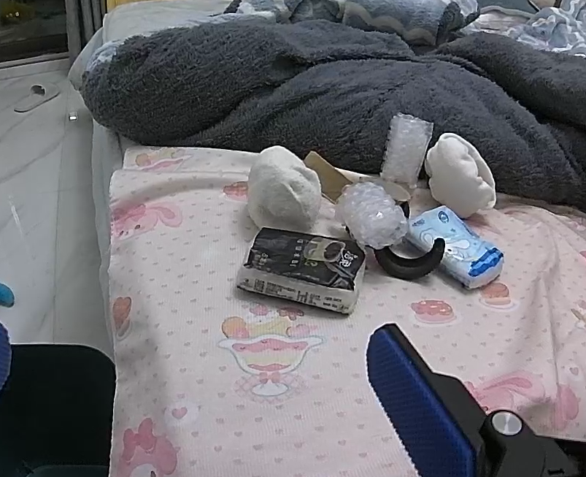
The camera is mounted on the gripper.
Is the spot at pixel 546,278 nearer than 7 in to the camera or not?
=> nope
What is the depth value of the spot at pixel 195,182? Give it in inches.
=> About 14.7 in from the camera.
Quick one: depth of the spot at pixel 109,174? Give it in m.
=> Depth: 0.463 m.
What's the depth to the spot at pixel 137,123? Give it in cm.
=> About 41.8 cm.
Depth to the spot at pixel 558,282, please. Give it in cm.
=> 32.4 cm or so.
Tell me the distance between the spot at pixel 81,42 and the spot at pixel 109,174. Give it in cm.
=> 169.6 cm or so.
